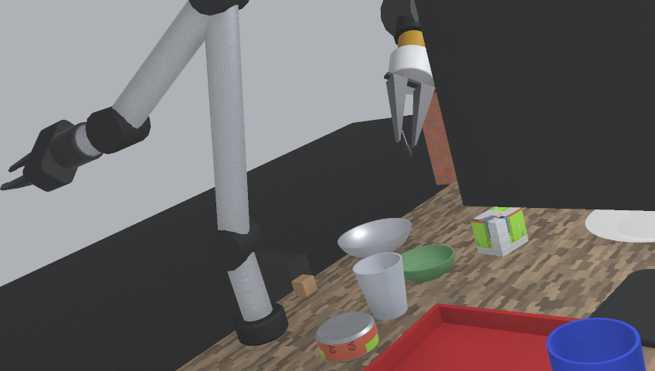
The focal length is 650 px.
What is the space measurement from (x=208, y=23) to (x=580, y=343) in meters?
0.595

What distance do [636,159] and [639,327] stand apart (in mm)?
192

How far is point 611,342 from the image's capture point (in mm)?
601

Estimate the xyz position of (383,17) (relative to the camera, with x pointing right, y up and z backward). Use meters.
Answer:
(0.108, 0.325, -1.260)

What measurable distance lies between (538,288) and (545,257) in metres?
0.104

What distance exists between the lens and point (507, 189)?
0.878 meters

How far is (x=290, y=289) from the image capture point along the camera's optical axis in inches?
94.36

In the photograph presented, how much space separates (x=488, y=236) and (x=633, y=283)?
0.262 meters

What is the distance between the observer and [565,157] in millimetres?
798

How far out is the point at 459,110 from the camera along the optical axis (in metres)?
0.887

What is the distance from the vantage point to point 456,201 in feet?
4.583

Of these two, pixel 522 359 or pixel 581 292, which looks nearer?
pixel 522 359

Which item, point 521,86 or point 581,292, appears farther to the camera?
point 581,292

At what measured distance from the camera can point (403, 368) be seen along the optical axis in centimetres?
81.3

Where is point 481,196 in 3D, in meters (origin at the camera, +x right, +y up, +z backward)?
(0.216, -0.016, -0.914)

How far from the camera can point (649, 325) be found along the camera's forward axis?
0.742 metres

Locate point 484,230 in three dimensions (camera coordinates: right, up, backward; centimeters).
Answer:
(25.7, -7.4, -106.6)

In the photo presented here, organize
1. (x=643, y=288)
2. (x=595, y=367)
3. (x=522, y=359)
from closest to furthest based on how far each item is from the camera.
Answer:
(x=595, y=367) < (x=522, y=359) < (x=643, y=288)

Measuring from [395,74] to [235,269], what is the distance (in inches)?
17.43

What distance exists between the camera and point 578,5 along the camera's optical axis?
0.720 m

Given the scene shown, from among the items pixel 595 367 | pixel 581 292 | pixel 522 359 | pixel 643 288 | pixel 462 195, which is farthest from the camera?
pixel 462 195

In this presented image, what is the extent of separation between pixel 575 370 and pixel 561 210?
67.6cm
